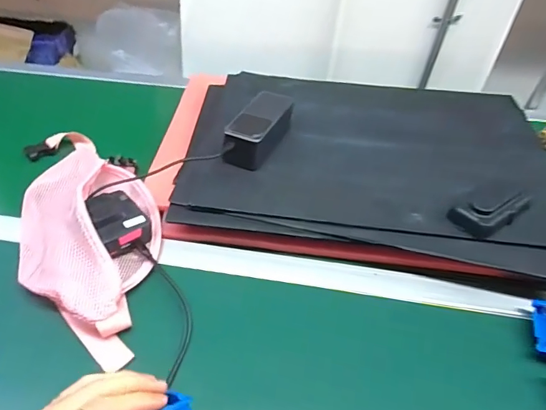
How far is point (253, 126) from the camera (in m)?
0.602
